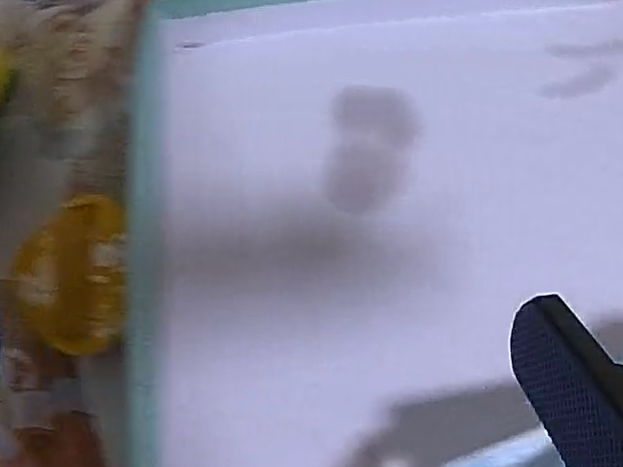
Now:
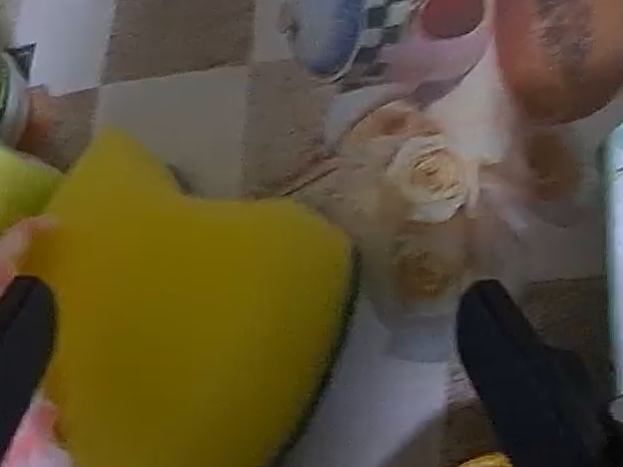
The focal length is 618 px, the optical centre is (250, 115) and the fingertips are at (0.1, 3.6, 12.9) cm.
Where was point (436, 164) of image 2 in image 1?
[81, 47]
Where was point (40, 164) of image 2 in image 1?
out of view
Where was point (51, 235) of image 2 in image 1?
out of view
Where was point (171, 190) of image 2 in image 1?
out of view
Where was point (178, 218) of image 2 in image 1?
out of view
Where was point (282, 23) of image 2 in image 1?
out of view
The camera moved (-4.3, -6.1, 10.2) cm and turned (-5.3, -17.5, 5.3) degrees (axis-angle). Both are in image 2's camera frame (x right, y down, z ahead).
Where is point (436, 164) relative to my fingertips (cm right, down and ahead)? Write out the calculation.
In image 1: (81, 47)
Lens distortion: too large to triangulate
Estimated depth ≈ 15.1 cm
Right of the camera ≈ 4.7 cm
Down from the camera ≈ 1.2 cm
From the fingertips = (right, down, depth) - fingertips = (4.7, 1.2, 15.1) - (0.1, 3.6, 12.9) = (4.6, -2.4, 2.2) cm
Between the fingers? no
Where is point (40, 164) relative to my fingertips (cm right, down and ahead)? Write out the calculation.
In image 1: out of view, so can't triangulate
Estimated depth ≈ 19.5 cm
Right of the camera ≈ -6.9 cm
Down from the camera ≈ 1.6 cm
From the fingertips = (right, down, depth) - fingertips = (-6.9, 1.6, 19.5) - (0.1, 3.6, 12.9) = (-7.0, -2.0, 6.6) cm
Between the fingers? no
